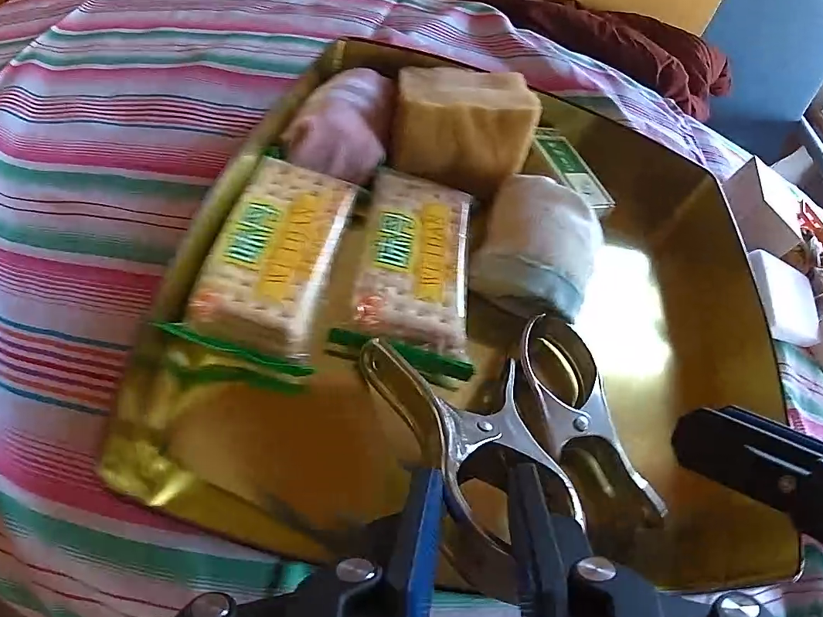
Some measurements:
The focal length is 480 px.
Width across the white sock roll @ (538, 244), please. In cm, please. 5.6 centimetres or so.
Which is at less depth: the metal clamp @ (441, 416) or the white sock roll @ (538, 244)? That's the metal clamp.
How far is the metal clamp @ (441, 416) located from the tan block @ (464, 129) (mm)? 151 millimetres or so.
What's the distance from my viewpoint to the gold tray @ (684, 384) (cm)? 25.7 centimetres, roughly.
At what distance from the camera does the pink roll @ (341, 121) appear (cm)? It's roughly 20.8 centimetres from the lens.
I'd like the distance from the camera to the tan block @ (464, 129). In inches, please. Around 8.6 inches.
